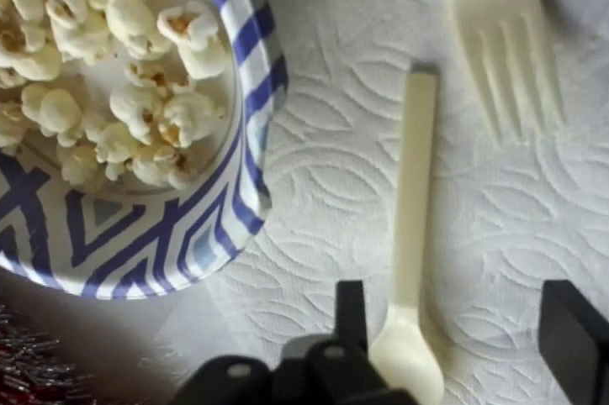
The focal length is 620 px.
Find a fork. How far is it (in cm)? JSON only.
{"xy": [494, 1], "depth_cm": 17.0}
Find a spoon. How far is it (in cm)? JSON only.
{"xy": [400, 354], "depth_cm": 23.5}
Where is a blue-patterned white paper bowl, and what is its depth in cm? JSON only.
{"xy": [124, 247], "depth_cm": 21.5}
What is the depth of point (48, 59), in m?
0.198
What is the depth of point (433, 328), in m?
0.241
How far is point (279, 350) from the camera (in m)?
0.264
